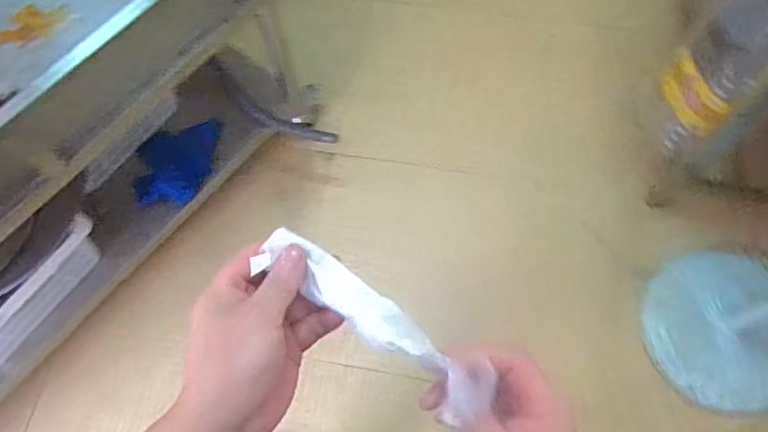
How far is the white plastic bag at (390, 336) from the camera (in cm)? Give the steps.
Edge pixels: (266, 240), (488, 409)
Real size ≈ 17.9 cm
Size in the image = sqrt((488 - 266)^2 + (409 - 240)^2) = 279 px
Focal length ≈ 560 px
Depth = focal length * real size / size in the image = 560 * 17.9 / 279 = 35.9 cm
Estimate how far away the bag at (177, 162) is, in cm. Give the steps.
Edge pixels: (136, 152), (215, 152)
Real size ≈ 18.5 cm
Size in the image = 215 - 136 = 79 px
Depth = focal length * real size / size in the image = 560 * 18.5 / 79 = 131.1 cm
